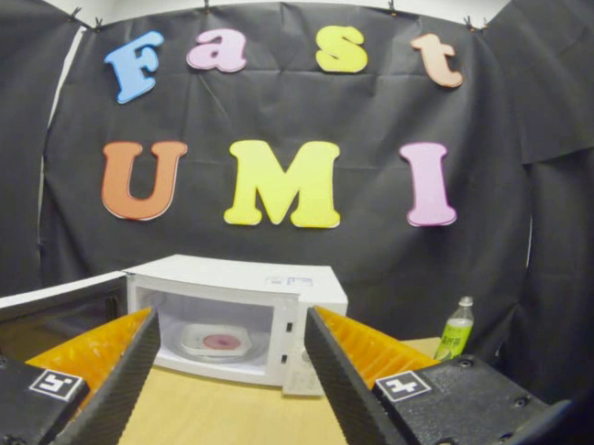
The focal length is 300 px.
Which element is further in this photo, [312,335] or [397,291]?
[397,291]

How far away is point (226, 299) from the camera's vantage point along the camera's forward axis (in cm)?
49.4

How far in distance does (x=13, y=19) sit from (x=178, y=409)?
1708 mm

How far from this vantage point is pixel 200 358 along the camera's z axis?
0.54m

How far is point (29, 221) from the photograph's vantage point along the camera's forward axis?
75.5 cm

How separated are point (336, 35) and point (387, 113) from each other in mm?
419

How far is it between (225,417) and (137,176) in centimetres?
86.4

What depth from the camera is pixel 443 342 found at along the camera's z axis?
0.55 meters

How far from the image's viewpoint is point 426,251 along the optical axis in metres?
0.87

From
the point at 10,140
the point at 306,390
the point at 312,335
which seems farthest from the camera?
the point at 10,140

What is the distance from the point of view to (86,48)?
81.0 cm

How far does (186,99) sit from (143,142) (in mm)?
239

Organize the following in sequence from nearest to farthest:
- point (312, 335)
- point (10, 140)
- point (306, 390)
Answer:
point (312, 335) < point (306, 390) < point (10, 140)

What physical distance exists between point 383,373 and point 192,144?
0.97 metres

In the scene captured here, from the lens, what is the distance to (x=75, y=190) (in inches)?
32.16

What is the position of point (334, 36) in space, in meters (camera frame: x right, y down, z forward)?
(0.198, -0.805, 0.928)

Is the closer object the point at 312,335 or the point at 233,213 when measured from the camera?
the point at 312,335

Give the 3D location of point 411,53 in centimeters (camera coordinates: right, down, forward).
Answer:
(50.0, -71.0, 90.9)

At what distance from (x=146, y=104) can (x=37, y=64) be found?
60.9 centimetres

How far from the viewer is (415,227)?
0.88 meters

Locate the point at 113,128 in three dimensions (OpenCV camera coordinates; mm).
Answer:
(-655, -387, 859)

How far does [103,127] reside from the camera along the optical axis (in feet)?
2.78

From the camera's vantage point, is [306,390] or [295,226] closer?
[306,390]
